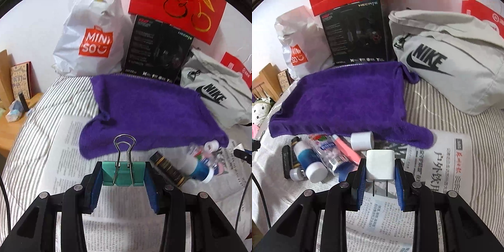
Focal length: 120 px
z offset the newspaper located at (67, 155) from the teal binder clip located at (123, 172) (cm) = 7.4
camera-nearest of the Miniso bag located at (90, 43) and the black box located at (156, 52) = Miniso bag
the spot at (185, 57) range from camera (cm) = 34.4
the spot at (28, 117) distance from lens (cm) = 21.2
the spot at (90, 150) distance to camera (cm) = 17.9
